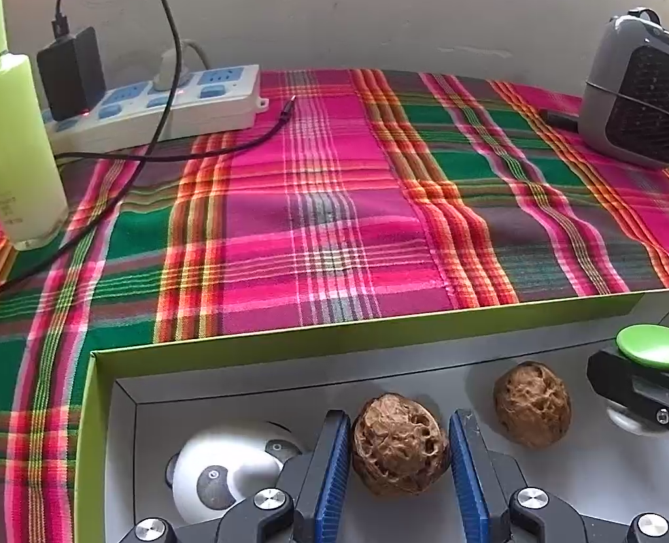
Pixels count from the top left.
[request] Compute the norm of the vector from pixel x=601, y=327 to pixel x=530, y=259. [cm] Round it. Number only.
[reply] 6
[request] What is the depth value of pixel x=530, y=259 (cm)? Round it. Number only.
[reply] 19
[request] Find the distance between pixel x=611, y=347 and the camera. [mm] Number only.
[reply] 115
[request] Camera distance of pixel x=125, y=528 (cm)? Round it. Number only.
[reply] 9
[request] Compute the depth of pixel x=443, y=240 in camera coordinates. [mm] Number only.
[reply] 190
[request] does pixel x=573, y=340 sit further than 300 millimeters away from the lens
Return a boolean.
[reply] False
